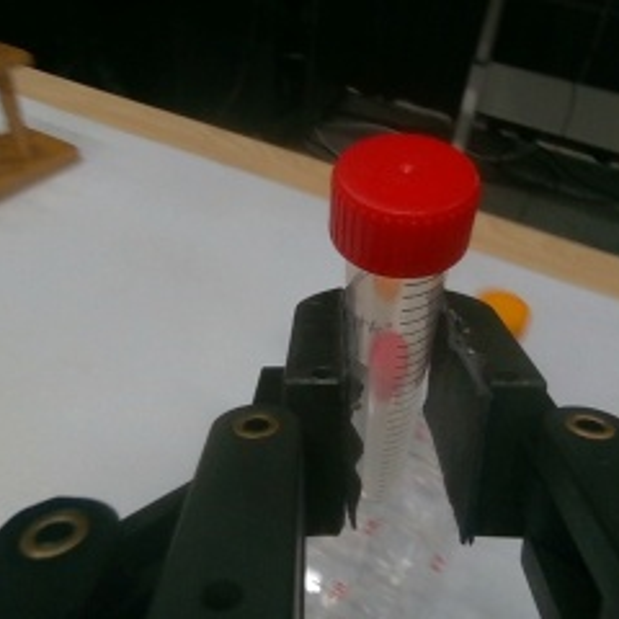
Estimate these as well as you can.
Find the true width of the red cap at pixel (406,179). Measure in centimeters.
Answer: Approx. 1.8 cm
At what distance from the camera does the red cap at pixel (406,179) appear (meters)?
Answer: Approx. 0.068 m
